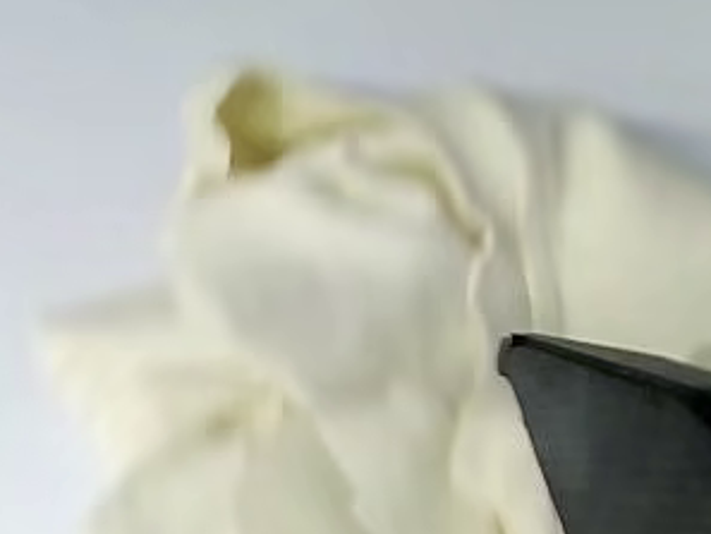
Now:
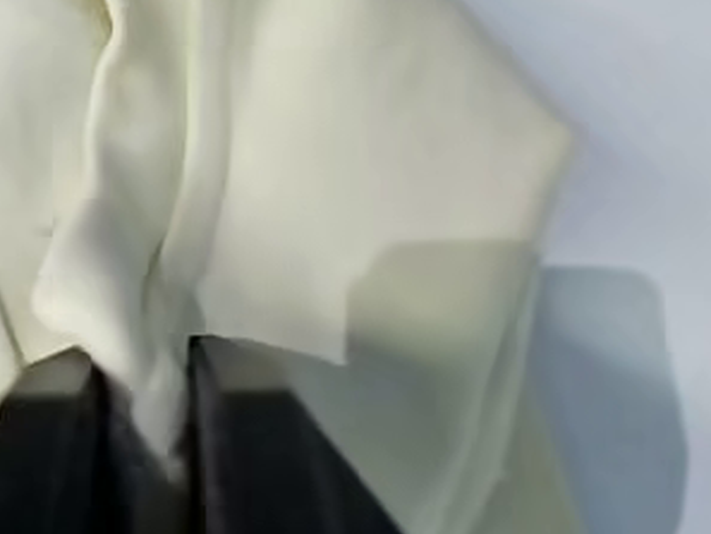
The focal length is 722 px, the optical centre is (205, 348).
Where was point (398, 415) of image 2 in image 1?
hidden
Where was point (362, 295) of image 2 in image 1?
hidden
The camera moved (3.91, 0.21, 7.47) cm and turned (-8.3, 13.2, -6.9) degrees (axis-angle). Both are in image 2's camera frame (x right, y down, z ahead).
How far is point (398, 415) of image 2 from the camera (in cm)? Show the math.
Match in image 1: hidden, so can't triangulate
Estimated depth ≈ 11.0 cm
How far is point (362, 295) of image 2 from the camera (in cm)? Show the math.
Match in image 1: hidden, so can't triangulate
Estimated depth ≈ 11.0 cm
